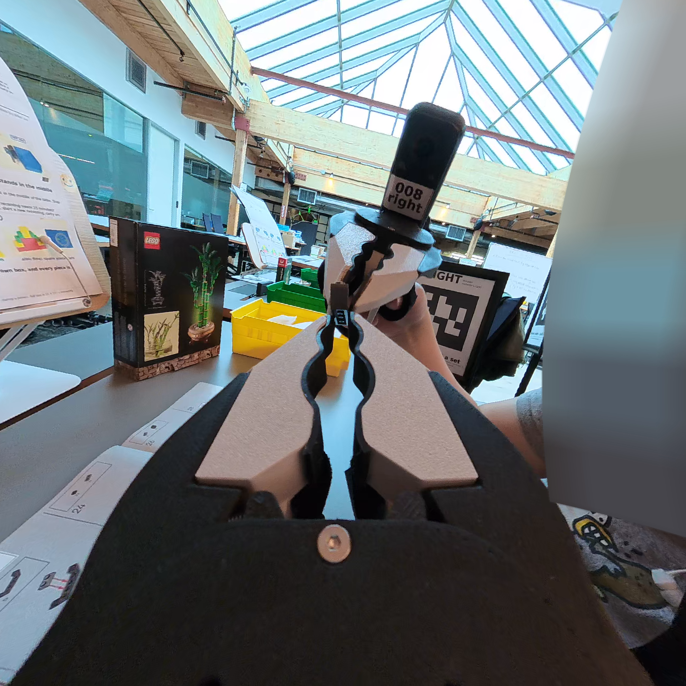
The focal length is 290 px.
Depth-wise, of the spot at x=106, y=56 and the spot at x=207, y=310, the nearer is the spot at x=207, y=310.
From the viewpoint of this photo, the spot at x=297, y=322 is 34 in away.
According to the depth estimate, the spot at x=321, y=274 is 9 in from the camera.
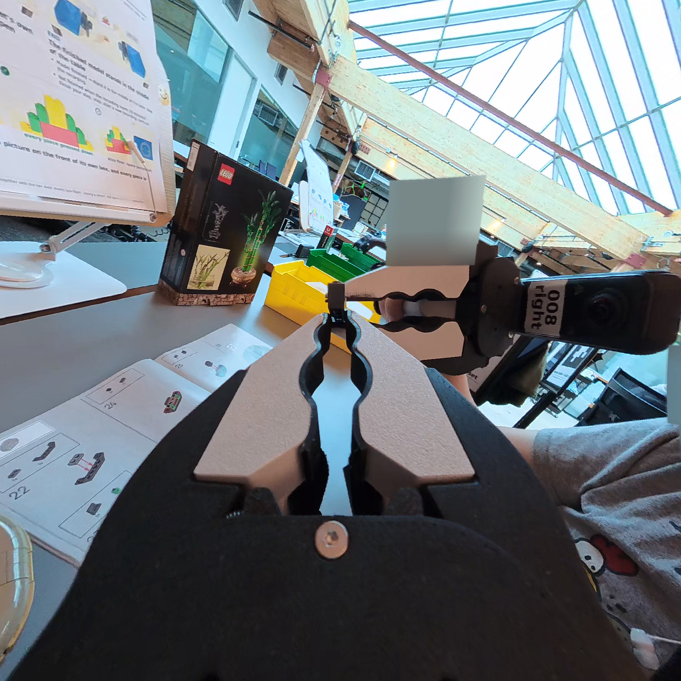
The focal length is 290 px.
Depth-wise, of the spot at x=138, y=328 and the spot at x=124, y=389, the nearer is the spot at x=124, y=389.
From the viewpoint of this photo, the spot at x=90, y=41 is 12 in away.
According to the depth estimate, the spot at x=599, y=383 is 145 in from the camera.
